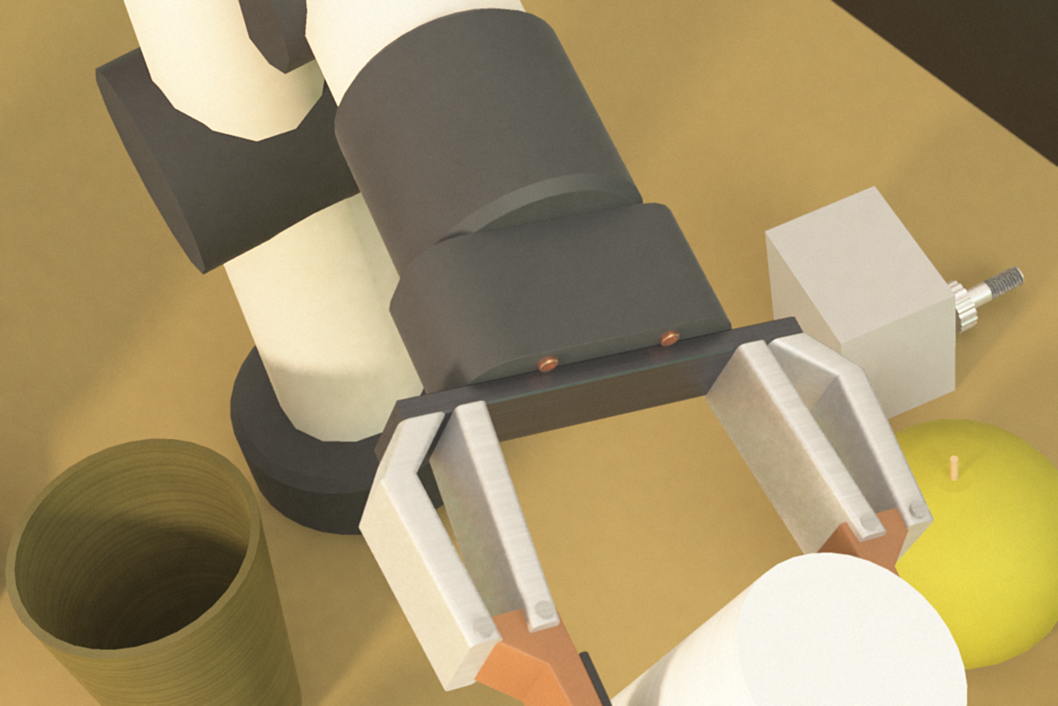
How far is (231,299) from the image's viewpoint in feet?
2.902

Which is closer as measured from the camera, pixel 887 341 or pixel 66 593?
pixel 66 593

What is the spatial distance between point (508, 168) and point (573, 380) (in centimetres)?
5.4

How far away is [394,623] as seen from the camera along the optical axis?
0.774 metres

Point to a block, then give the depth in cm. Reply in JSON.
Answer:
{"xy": [868, 297], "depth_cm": 76.3}

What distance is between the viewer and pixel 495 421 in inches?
20.09

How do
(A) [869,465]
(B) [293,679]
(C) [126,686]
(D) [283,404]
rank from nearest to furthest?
(A) [869,465] → (C) [126,686] → (B) [293,679] → (D) [283,404]

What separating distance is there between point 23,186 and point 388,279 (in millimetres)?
269

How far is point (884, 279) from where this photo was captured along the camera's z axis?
767 millimetres

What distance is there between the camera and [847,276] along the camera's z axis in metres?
0.771

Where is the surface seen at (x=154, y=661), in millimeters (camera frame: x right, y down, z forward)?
(-115, 95, 659)

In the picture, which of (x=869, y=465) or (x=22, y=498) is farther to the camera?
(x=22, y=498)

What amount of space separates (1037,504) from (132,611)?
1.012ft

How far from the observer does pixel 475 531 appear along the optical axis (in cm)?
49.2

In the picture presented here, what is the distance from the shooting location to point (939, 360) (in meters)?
0.783

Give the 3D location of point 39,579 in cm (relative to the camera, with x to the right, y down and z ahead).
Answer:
(-15.9, 7.3, 69.7)

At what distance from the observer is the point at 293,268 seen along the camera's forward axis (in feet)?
2.327

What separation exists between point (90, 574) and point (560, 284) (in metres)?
0.275
